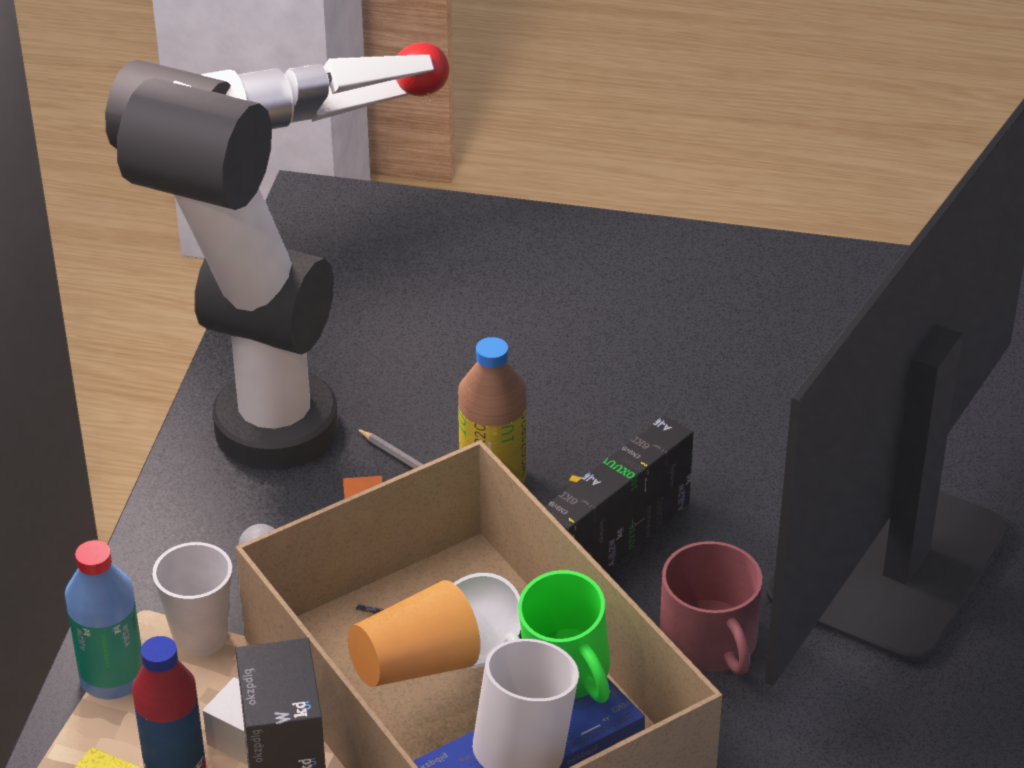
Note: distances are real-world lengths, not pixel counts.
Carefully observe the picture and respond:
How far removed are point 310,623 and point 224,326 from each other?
303 millimetres

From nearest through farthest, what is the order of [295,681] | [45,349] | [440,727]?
[295,681]
[440,727]
[45,349]

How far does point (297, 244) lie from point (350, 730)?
2.546 ft

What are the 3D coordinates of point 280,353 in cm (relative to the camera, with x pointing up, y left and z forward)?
(3.0, 22.5, 243.6)

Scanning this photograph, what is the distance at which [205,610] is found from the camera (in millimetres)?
2260

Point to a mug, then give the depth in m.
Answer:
(525, 705), 2.043 m

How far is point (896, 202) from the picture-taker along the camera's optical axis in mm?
4094

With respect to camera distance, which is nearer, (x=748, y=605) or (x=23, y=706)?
(x=748, y=605)

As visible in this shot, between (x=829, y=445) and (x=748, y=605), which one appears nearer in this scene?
(x=829, y=445)

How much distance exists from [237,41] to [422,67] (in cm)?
111.2

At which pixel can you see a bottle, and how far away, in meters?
[495,407], 2.380 meters

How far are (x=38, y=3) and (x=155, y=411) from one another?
1.164 meters

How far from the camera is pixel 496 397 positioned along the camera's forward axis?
2379mm

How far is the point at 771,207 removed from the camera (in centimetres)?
408.5

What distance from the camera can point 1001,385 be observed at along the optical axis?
2595 millimetres

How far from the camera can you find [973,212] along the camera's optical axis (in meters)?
2.217

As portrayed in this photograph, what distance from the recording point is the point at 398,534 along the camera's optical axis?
7.730ft

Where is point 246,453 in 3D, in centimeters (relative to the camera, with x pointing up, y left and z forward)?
(-6.9, 26.4, 249.0)

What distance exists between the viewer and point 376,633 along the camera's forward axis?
2.140m
